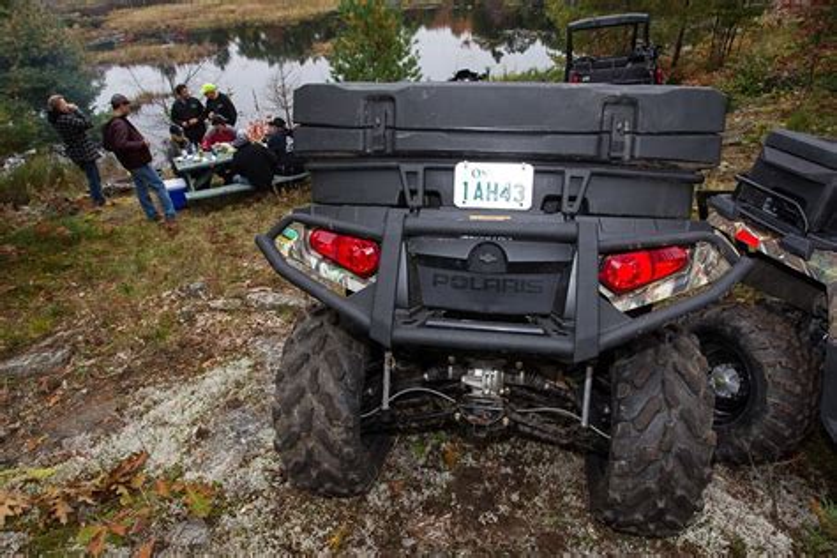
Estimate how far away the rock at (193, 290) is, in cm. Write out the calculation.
Edge pixels: (179, 292), (207, 288)
Actual span ≈ 26.8 cm
Apparent span = √((207 - 179)² + (292 - 288)²) = 28 px
Focal length ≈ 590 px
Distance from the camera = focal length · actual span / apparent span = 590 · 26.8 / 28 = 564.7 cm
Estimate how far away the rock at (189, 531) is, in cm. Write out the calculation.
Edge pixels: (169, 536), (209, 530)
Actual span ≈ 19.2 cm
Apparent span = √((209 - 169)² + (536 - 530)²) = 40 px
Distance from the camera = focal length · actual span / apparent span = 590 · 19.2 / 40 = 283.2 cm
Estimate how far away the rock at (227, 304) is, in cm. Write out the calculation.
Edge pixels: (207, 304), (243, 304)
Actual span ≈ 32.5 cm
Apparent span = 243 - 207 = 36 px
Distance from the camera = focal length · actual span / apparent span = 590 · 32.5 / 36 = 532.6 cm
